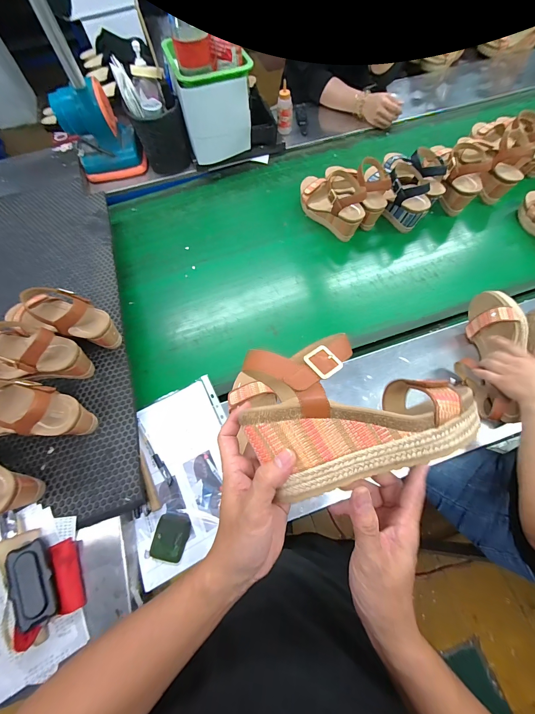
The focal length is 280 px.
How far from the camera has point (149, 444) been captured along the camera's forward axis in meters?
0.561

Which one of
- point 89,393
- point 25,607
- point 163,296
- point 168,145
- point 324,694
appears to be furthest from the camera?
point 168,145

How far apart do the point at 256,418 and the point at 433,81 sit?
1725mm

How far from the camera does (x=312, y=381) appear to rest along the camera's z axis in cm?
24.1

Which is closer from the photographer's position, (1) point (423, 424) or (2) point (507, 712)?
(1) point (423, 424)

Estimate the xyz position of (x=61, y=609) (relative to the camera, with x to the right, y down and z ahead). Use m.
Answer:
(-0.302, 0.370, 0.416)

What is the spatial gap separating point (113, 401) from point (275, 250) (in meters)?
0.552

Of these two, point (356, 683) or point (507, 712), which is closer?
point (356, 683)

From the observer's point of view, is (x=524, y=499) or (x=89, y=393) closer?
(x=524, y=499)

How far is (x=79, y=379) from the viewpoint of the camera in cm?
56.2

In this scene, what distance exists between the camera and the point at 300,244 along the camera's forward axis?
0.781 metres

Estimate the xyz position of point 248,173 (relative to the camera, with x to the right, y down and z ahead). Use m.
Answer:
(-0.061, -0.596, 0.922)

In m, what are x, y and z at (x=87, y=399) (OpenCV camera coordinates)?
(-0.352, 0.083, 0.554)

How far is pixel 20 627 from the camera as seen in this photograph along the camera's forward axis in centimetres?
39.1

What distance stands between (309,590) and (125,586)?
0.310 meters

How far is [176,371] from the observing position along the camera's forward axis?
672 millimetres

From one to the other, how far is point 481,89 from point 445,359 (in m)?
1.507

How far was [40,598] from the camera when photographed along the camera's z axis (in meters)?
0.407

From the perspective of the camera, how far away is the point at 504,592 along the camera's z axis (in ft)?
3.333

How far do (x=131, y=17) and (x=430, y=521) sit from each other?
2.403 metres

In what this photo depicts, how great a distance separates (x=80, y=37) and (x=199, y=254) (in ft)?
4.019

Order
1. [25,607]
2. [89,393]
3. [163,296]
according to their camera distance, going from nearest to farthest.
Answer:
[25,607] → [89,393] → [163,296]

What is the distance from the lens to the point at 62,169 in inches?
34.69
